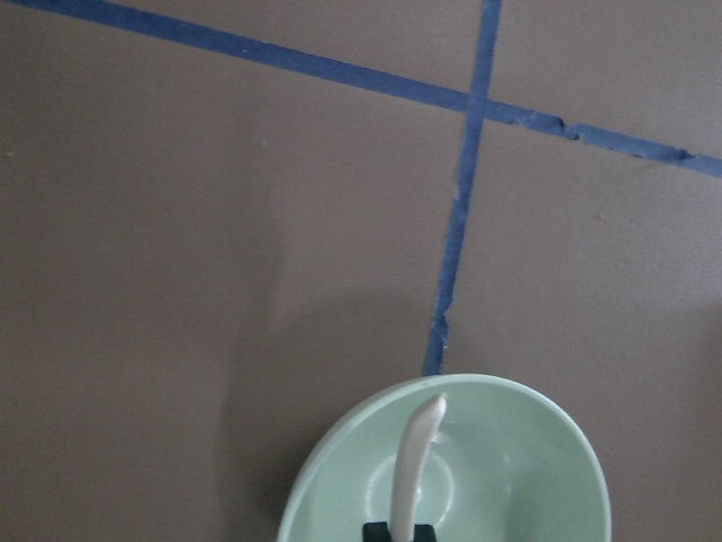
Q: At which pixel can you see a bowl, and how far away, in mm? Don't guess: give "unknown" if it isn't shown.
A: column 530, row 475, 247 mm
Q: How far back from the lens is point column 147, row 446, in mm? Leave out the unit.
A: 227
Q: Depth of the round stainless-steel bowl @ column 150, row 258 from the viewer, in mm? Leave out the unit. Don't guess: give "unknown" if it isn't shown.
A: unknown
